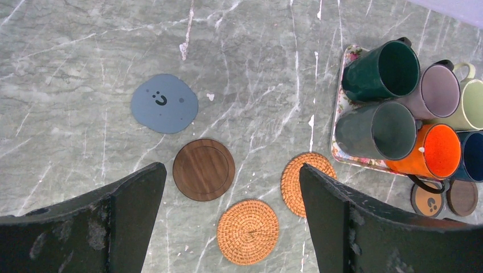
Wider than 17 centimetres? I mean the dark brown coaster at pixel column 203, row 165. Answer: No.
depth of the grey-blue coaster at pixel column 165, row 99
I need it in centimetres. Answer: Around 34.8 centimetres.
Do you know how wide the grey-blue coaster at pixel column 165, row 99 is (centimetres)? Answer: Around 8.4 centimetres.
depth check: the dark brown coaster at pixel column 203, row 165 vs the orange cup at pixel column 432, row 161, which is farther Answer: The orange cup.
